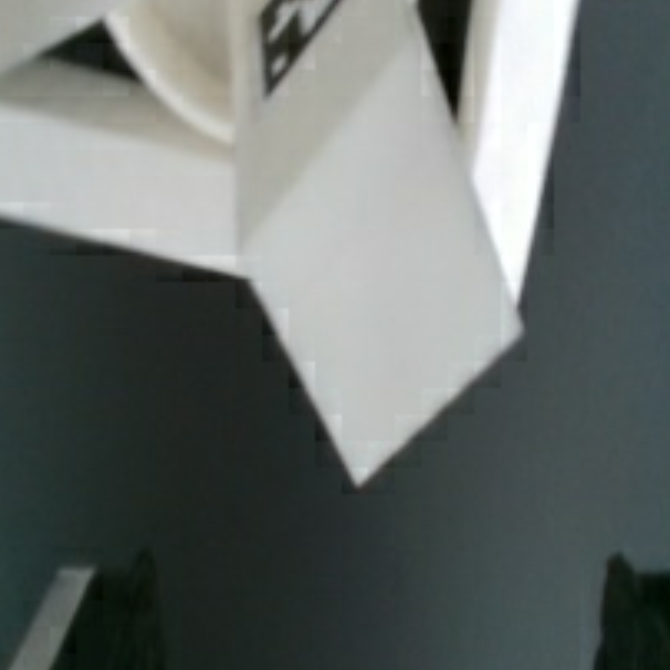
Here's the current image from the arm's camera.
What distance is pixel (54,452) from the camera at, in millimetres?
221 mm.
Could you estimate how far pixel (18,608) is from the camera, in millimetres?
247 mm.
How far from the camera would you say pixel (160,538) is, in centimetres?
23.1 cm.
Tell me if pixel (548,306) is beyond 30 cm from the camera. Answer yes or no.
No.
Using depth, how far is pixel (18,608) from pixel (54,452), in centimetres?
5.9 cm.
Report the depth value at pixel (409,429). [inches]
3.8 in.
